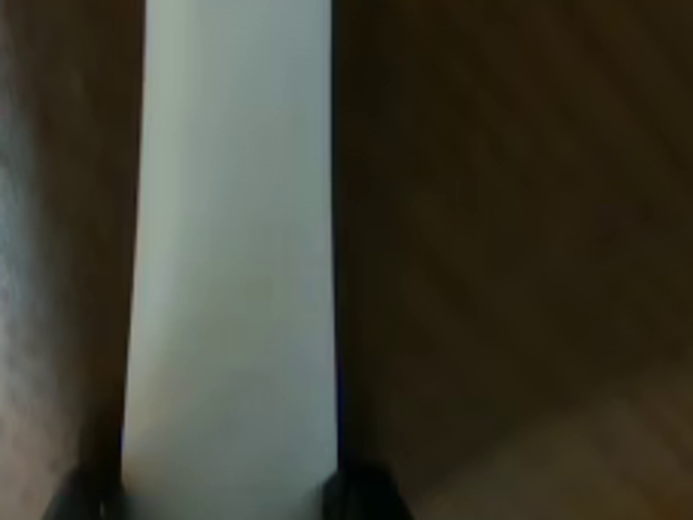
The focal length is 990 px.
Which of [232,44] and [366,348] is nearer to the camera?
[232,44]

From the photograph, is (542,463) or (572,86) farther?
(542,463)

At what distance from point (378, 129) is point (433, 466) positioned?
3.8cm

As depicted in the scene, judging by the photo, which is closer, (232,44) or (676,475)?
(232,44)

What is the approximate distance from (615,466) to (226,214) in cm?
5.0

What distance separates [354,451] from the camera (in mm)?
97

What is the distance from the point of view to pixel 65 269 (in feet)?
0.274

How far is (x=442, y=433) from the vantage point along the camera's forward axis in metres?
0.099

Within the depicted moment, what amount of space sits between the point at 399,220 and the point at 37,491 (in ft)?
0.150

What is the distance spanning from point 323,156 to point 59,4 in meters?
0.023

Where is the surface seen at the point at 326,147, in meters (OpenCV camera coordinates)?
(-0.002, -0.009, 0.077)

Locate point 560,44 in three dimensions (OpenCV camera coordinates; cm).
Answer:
(1.6, -1.7, 7.8)

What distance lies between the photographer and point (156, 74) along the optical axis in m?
0.072

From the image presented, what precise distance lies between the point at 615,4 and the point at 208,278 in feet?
0.126

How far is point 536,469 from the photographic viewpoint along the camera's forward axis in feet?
0.339

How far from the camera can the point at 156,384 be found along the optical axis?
8.7cm

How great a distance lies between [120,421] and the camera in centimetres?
9.4

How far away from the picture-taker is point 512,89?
80mm

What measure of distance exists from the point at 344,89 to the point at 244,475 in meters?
0.038

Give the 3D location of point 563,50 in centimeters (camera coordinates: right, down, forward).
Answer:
(1.7, -1.6, 7.9)

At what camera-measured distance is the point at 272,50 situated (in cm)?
7.2
